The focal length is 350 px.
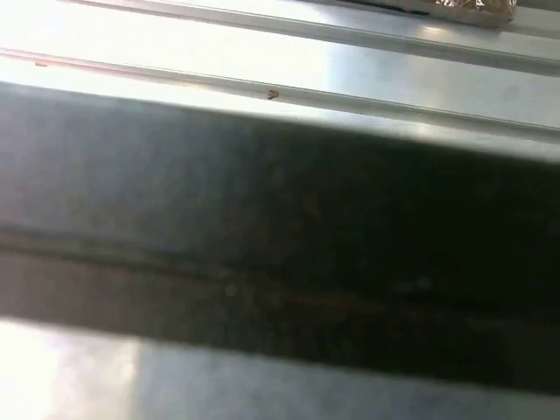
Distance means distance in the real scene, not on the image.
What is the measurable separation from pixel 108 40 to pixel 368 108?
153 mm

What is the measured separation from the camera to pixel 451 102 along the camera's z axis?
0.650 feet

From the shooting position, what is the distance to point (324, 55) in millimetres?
198

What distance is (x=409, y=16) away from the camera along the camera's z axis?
0.655ft

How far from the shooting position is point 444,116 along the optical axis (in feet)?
0.65

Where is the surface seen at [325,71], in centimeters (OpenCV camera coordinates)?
(2.7, -8.2, 19.8)

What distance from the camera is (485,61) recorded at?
0.655ft

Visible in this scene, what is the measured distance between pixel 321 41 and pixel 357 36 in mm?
21

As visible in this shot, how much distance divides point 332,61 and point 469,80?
8.0 cm

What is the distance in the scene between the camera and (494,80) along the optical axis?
7.83 inches

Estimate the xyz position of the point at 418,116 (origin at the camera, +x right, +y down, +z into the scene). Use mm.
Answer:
(81, -56, 200)

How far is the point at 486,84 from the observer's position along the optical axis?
0.652 ft

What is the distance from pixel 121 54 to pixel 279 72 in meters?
0.09

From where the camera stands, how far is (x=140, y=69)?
0.20m

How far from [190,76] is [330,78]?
80 millimetres

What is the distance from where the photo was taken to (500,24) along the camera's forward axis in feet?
0.65

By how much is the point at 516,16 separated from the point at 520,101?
1.99 inches

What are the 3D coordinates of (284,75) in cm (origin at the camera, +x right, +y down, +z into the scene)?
(0.4, -7.9, 19.7)
